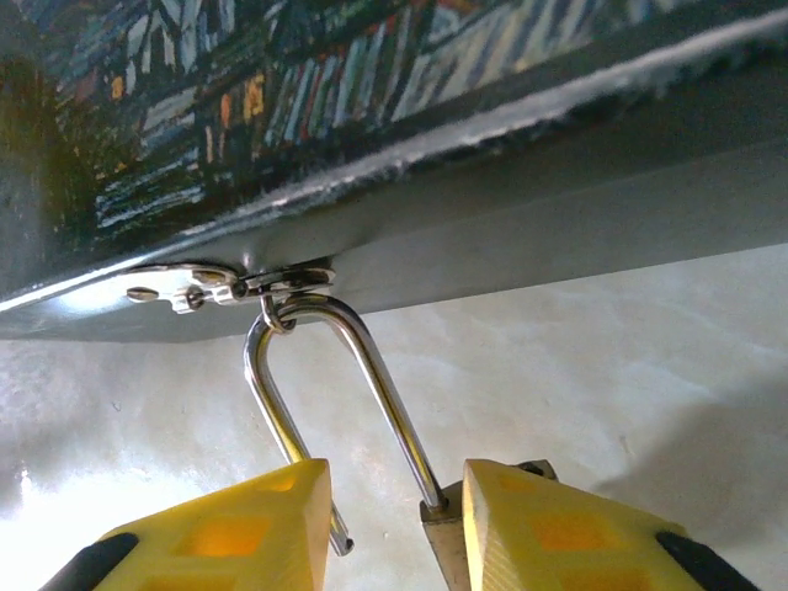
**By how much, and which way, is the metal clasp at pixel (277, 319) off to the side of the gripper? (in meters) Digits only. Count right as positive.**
-0.023

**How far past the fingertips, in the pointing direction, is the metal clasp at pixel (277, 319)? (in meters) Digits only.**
0.015

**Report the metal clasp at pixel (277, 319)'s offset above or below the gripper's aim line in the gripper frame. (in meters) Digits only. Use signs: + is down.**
-0.028

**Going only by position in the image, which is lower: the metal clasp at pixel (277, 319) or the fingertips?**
the fingertips

